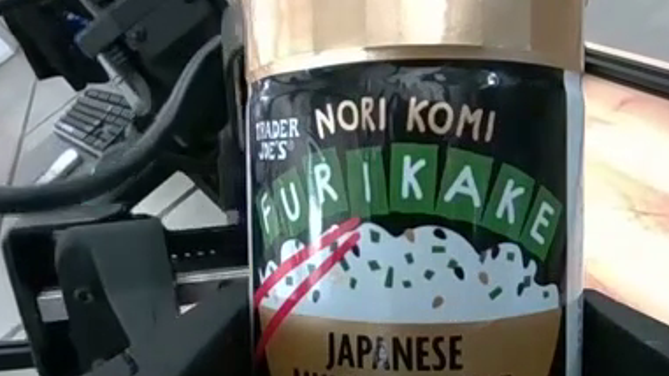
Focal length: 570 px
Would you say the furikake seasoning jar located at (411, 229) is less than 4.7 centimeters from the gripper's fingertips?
Yes
